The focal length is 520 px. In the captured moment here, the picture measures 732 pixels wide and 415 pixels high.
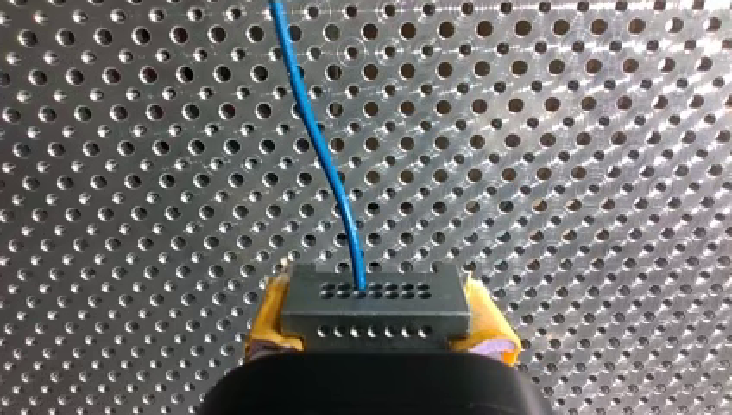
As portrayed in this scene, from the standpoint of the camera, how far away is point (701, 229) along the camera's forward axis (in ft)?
1.065

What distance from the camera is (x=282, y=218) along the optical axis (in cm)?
31.6

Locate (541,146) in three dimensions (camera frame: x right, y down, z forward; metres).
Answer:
(0.100, -0.044, 0.300)

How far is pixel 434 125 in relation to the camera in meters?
0.295

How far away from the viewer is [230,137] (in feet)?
0.974

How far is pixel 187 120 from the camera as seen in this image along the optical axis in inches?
11.52

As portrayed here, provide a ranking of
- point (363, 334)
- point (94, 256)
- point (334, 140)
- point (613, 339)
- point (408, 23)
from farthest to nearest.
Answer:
point (613, 339), point (94, 256), point (334, 140), point (408, 23), point (363, 334)

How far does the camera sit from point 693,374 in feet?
1.195

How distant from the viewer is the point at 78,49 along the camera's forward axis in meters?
0.277

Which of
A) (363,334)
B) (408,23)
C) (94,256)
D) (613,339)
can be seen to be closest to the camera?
(363,334)

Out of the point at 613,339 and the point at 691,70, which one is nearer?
the point at 691,70

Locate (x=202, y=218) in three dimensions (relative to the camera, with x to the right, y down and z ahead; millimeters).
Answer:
(-100, -2, 316)

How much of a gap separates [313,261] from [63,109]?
0.542ft

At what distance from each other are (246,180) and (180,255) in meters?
0.067

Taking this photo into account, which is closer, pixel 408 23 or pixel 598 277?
pixel 408 23

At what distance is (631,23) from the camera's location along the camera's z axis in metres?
0.275

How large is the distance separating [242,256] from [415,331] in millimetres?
234

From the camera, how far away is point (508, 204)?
0.318 metres

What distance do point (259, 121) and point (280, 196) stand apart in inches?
1.79

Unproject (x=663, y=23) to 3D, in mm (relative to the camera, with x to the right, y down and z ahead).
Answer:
(156, -104, 274)

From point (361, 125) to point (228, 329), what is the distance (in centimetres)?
16.4

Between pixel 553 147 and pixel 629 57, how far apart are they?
6.0 centimetres
